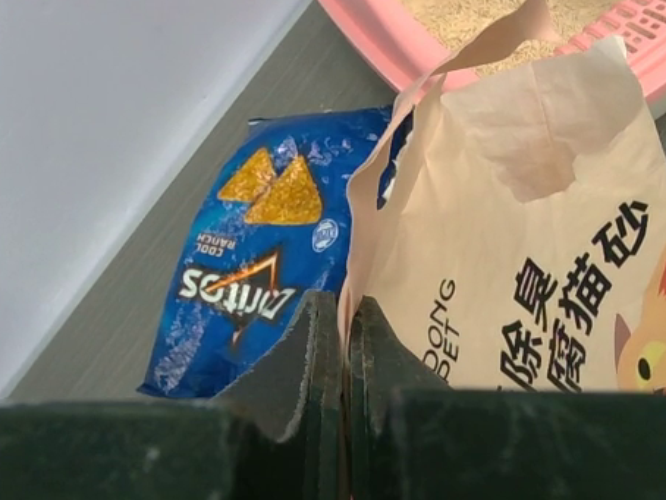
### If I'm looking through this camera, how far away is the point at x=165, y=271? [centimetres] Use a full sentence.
Along the camera's viewing axis, the point at x=165, y=271 is 60.4 cm out.

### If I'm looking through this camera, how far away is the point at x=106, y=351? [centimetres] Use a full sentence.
Along the camera's viewing axis, the point at x=106, y=351 is 60.2 cm out.

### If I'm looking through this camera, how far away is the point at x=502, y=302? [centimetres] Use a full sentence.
Along the camera's viewing axis, the point at x=502, y=302 is 19.5 cm out.

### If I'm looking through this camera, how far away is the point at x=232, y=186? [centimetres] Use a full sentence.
Along the camera's viewing axis, the point at x=232, y=186 is 52.2 cm out.

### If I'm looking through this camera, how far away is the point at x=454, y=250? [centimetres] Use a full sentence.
Along the camera's viewing axis, the point at x=454, y=250 is 18.2 cm out.

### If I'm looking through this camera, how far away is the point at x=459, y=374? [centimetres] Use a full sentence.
Along the camera's viewing axis, the point at x=459, y=374 is 17.3 cm out.

